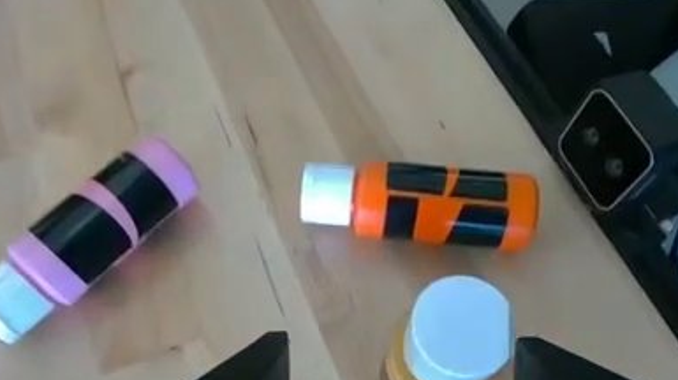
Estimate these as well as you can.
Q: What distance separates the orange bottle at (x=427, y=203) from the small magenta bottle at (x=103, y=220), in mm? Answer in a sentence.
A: Measured in 3D, the distance from the orange bottle at (x=427, y=203) to the small magenta bottle at (x=103, y=220) is 130 mm.
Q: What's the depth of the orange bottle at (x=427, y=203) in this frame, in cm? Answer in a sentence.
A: The camera is separated from the orange bottle at (x=427, y=203) by 23.3 cm.
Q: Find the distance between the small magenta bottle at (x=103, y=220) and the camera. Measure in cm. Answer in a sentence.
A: From the lens, the small magenta bottle at (x=103, y=220) is about 22.6 cm away.
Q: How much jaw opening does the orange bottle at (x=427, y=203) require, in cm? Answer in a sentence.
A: The width of the orange bottle at (x=427, y=203) is 3.1 cm.
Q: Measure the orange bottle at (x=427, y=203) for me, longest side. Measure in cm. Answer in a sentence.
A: Measured along its longest side, the orange bottle at (x=427, y=203) is about 9.7 cm.
